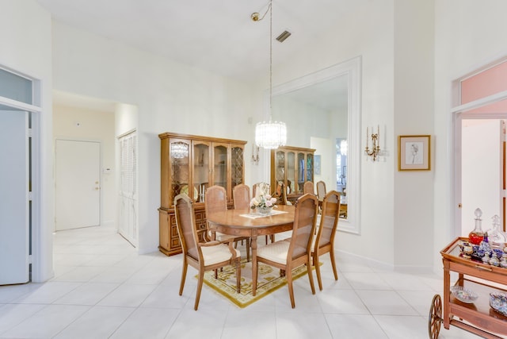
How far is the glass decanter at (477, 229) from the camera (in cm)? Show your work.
Edge pixels: (481, 209), (472, 244)
Real span ~ 27.4 cm
Span in pixels = sqrt((481 - 472)**2 + (244 - 209)**2) = 36 px
Focal length ~ 230 px
Distance from the camera = focal length * real span / span in pixels = 230 * 27.4 / 36 = 175.1 cm
